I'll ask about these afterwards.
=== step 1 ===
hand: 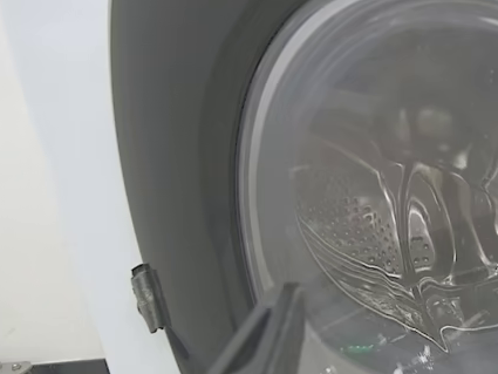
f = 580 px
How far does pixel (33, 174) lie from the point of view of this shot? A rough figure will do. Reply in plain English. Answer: Depth: 1.13m.
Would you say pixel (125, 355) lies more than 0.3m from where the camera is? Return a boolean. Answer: True
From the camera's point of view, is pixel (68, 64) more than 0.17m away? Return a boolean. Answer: True
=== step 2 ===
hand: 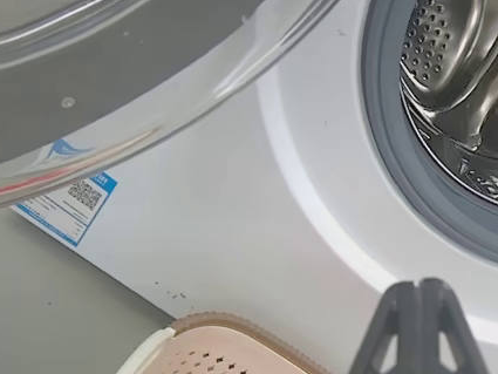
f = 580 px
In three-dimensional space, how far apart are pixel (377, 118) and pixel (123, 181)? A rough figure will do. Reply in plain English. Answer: They're about 0.24m apart.
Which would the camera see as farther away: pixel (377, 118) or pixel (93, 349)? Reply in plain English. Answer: Pixel (93, 349) is the more distant one.
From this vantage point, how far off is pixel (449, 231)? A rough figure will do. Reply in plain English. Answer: Around 0.49m.
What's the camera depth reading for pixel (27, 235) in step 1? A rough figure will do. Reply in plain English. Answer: Depth: 1.18m.
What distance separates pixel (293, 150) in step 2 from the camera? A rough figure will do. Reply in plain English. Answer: 0.51m.
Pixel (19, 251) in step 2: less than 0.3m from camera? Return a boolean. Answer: False
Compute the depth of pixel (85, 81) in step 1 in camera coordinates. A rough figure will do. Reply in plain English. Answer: Depth: 0.43m.
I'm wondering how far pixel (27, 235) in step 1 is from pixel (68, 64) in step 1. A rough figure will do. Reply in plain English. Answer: approx 0.81m
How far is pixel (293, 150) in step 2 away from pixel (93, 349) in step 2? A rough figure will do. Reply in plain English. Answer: They're about 0.30m apart.
